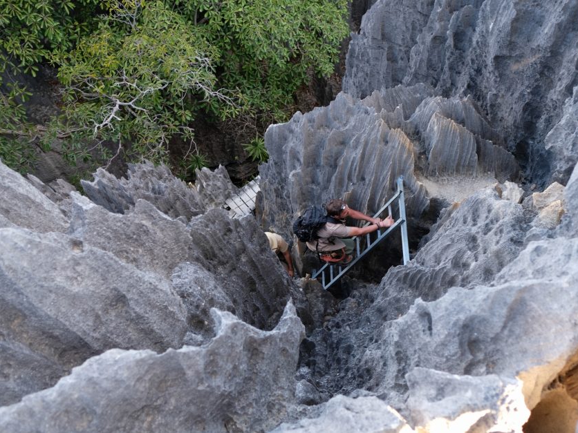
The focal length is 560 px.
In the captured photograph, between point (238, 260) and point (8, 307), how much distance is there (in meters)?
2.24

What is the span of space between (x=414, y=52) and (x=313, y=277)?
3894 millimetres

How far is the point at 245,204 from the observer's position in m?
9.78

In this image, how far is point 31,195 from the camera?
4.19 metres

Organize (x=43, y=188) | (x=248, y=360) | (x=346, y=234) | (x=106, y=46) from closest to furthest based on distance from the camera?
(x=248, y=360), (x=346, y=234), (x=43, y=188), (x=106, y=46)

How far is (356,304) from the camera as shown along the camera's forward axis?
5.63 meters

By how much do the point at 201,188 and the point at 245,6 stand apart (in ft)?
12.3

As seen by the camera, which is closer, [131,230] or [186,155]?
[131,230]

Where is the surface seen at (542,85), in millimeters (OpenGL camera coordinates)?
(2877, 1484, -6321)

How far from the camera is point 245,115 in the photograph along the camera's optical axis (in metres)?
12.4

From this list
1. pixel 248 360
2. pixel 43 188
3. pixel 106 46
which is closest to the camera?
pixel 248 360

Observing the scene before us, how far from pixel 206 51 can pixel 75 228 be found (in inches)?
306

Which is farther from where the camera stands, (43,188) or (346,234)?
(43,188)

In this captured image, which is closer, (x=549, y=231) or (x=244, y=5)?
(x=549, y=231)

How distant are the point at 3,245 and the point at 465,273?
9.98ft

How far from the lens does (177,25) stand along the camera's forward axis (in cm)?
1040

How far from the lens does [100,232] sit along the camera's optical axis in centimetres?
386

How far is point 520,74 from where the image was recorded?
21.4 ft

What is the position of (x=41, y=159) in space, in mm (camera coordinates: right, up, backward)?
(-5177, 1187, -11685)

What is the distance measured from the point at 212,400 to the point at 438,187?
3999 mm

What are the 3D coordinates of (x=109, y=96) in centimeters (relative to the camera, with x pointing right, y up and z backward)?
(-328, 220, -1020)

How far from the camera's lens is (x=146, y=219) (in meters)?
4.19

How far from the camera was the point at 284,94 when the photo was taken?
12.6 metres
